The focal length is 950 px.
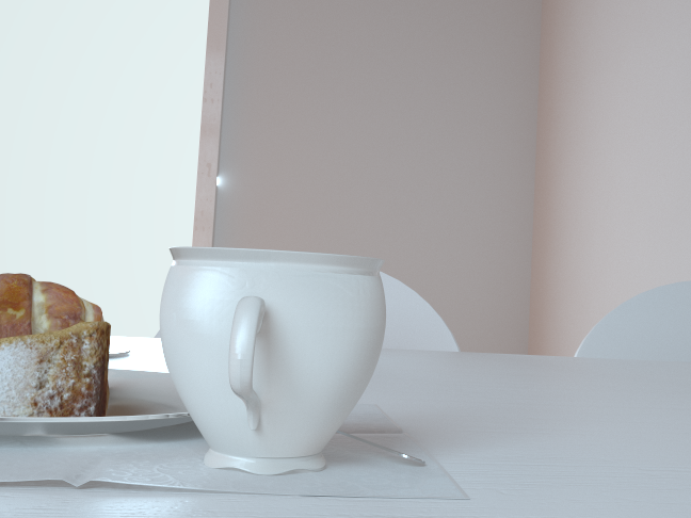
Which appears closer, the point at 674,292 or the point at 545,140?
the point at 674,292

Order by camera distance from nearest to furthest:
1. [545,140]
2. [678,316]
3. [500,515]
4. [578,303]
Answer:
[500,515], [678,316], [578,303], [545,140]

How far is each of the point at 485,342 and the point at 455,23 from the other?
44.9 inches

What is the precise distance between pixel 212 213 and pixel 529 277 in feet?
3.70

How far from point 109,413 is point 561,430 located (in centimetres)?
21

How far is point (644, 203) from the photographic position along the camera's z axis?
7.73 ft

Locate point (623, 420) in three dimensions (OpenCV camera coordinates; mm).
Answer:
(145, 84, 492)

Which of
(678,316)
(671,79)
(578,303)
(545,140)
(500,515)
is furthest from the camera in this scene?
(545,140)

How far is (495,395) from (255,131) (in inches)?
109

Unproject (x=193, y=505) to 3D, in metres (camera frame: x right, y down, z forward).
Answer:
(-0.04, 0.07, 0.26)

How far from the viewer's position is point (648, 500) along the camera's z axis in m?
0.29

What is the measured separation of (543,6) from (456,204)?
786 millimetres

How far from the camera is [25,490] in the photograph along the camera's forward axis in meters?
0.27

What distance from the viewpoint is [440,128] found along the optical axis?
3320mm

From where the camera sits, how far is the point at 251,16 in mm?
3270

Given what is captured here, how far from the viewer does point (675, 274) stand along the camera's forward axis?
216 centimetres

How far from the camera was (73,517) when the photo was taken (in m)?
0.24

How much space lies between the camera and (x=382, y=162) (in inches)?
130

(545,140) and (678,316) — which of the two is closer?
(678,316)

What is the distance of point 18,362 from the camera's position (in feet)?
1.18

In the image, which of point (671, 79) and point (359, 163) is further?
point (359, 163)

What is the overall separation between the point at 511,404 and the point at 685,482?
8.5 inches

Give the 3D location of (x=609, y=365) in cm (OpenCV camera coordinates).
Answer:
(26, 11, 94)
